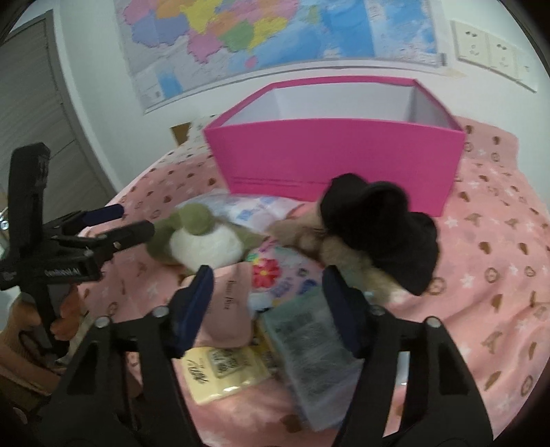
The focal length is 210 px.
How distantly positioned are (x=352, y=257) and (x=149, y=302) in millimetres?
206

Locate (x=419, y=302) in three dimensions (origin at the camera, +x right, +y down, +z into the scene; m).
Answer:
(0.123, 0.070, 0.128)

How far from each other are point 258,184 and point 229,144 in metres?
0.064

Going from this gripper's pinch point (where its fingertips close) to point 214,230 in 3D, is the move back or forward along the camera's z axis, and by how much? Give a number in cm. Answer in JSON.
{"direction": "forward", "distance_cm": 4.3}

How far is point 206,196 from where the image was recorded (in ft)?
0.899

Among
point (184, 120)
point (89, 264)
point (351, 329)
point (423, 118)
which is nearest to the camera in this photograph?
point (351, 329)

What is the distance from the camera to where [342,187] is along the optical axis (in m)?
0.143

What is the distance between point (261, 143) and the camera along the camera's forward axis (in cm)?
22.0

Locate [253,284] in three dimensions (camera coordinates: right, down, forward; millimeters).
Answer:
(-10, 52, 155)

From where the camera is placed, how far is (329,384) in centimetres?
8.7

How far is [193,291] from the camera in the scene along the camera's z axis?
0.085 m

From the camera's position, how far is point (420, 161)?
0.505 feet

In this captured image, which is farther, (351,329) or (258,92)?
(258,92)

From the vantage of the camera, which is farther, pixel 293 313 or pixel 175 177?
pixel 175 177

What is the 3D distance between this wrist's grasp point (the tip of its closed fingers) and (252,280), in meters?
0.035

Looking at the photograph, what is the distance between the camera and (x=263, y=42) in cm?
34.7

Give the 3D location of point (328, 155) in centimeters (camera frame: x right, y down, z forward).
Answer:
(6.1, -6.0, 19.7)

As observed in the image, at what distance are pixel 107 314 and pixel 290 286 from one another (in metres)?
0.231

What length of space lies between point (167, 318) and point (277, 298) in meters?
0.092

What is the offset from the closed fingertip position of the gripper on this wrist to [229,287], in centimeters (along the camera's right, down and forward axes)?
(-3.0, 1.9, 2.6)

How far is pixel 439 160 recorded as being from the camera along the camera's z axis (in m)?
0.142

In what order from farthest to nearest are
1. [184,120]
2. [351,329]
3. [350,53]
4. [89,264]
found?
1. [184,120]
2. [350,53]
3. [89,264]
4. [351,329]

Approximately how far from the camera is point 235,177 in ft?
0.919

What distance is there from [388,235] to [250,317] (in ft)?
0.336

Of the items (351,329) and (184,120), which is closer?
(351,329)

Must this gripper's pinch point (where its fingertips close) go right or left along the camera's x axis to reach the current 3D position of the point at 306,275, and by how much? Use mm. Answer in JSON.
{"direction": "right", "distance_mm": 28}

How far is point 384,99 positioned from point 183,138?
22.96 inches
